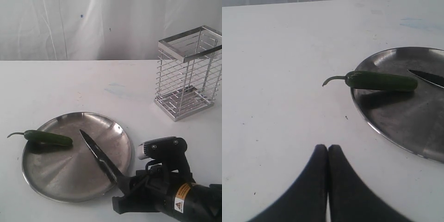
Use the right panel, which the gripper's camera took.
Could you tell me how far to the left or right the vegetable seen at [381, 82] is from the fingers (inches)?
right: 3.1 inches
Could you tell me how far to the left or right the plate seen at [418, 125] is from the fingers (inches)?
right: 4.6 inches
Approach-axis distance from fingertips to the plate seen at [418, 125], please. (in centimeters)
around 16.2 centimeters
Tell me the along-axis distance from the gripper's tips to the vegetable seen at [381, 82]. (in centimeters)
around 21.1 centimeters
